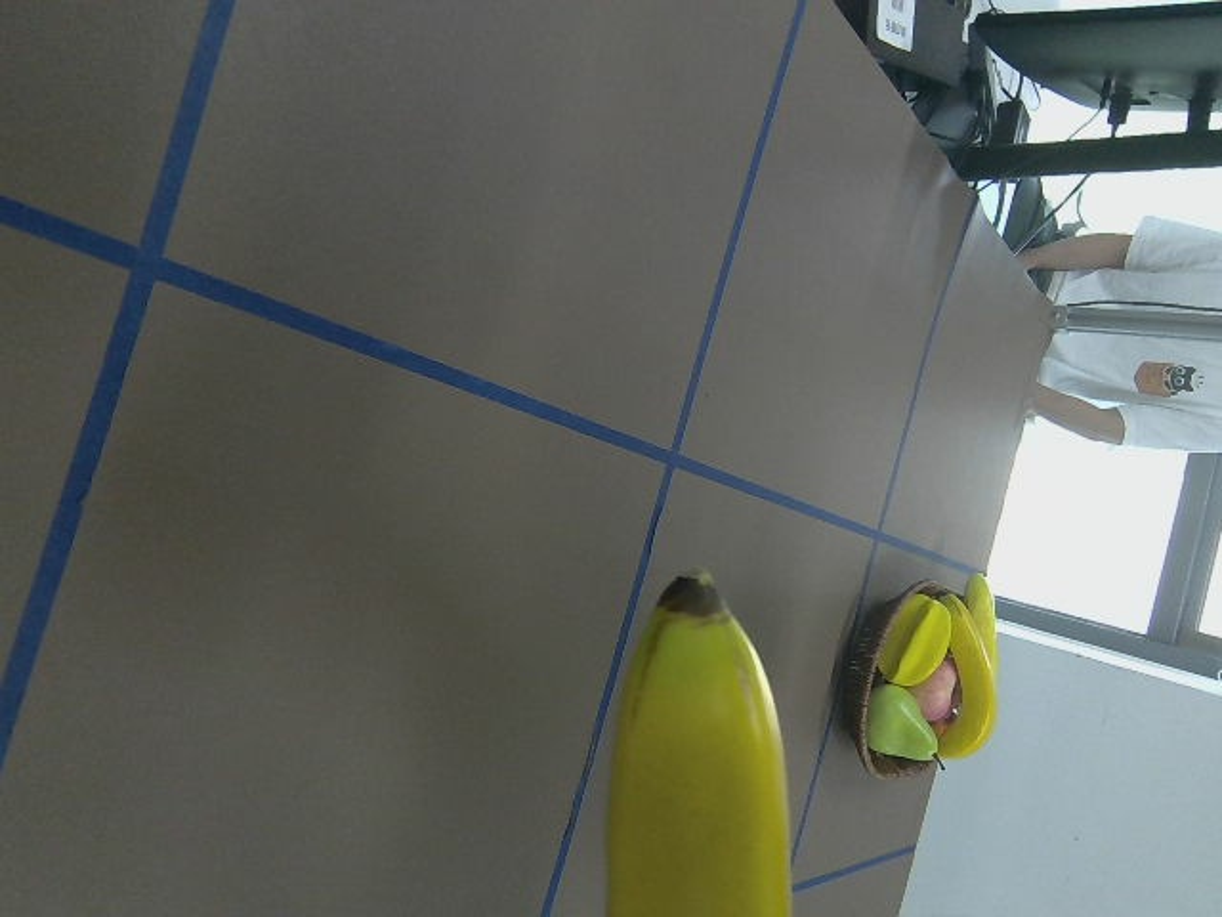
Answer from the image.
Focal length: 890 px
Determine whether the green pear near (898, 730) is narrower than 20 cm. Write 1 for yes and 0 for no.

1

